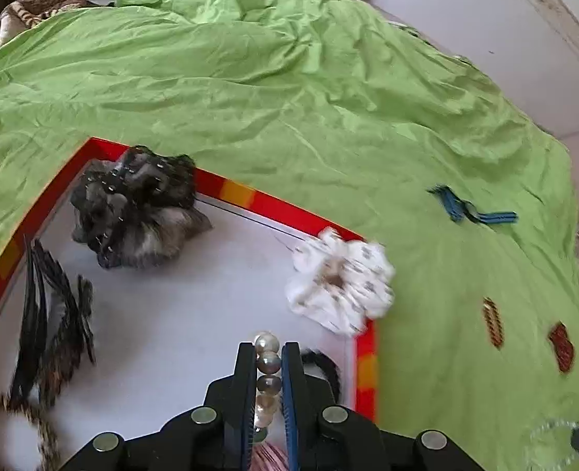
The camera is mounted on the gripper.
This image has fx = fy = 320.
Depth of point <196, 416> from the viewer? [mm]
About 65mm.
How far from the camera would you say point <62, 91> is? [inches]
About 11.0in.
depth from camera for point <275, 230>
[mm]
About 279mm.
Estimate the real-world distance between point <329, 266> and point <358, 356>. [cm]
About 7.3cm.
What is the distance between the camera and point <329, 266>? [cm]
About 23.1cm.
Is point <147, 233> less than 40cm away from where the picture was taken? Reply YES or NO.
YES.
